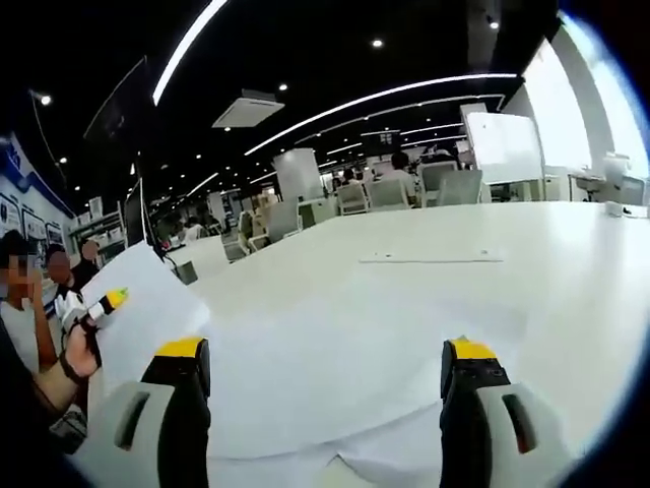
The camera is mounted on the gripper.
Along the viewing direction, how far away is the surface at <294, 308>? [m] 0.317 m.
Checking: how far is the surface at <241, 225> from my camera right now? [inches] 96.7 in.
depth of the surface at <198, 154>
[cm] 404.9 cm.
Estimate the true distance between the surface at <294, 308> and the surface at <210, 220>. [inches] 204.9 in.
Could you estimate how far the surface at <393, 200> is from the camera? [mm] 2286 mm.
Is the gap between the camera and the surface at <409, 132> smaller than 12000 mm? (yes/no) Yes.
